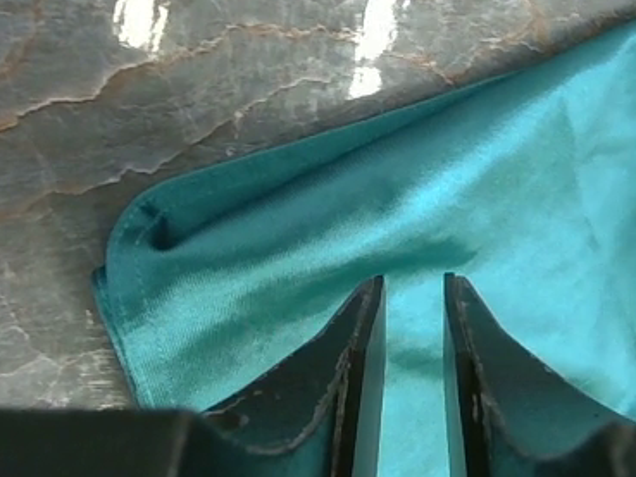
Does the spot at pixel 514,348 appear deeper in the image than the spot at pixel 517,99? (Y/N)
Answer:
N
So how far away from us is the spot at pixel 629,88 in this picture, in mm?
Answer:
About 229 mm
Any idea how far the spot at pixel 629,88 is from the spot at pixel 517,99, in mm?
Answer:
About 57 mm
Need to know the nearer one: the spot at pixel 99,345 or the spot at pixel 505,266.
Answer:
The spot at pixel 99,345
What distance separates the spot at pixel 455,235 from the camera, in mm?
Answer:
About 217 mm
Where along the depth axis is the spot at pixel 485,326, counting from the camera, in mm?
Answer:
About 112 mm
